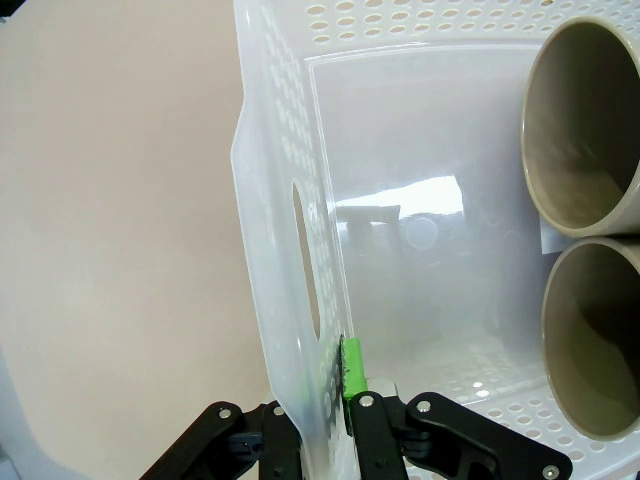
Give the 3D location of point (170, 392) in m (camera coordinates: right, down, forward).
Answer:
(-0.114, 0.112, 0.245)

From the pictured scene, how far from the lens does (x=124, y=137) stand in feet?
0.767

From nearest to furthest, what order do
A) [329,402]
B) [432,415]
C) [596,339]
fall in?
[432,415]
[329,402]
[596,339]

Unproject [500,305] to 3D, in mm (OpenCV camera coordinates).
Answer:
(98, 33, 177)

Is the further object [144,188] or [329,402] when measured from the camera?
[144,188]

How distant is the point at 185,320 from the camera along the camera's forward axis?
0.769ft

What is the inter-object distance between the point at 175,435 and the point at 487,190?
0.283 metres

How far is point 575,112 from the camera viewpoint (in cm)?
14.2

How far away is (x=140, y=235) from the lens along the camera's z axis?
237 mm

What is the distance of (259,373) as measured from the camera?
0.225 meters

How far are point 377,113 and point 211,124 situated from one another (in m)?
0.107

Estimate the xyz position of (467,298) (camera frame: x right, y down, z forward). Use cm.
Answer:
(7.9, 2.9, 18.1)

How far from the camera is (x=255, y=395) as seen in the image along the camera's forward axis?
0.746 feet

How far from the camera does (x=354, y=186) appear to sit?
7.39 inches

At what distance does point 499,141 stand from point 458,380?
0.437 feet

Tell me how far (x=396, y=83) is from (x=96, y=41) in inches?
10.02

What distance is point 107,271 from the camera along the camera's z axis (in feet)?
0.811

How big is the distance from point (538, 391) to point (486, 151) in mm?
146

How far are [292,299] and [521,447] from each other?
7.4cm

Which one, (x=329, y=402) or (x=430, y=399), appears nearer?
(x=430, y=399)

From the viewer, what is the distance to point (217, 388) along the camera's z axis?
0.234 meters

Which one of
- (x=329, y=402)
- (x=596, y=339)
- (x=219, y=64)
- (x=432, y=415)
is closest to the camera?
(x=432, y=415)

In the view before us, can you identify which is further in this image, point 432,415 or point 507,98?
point 507,98
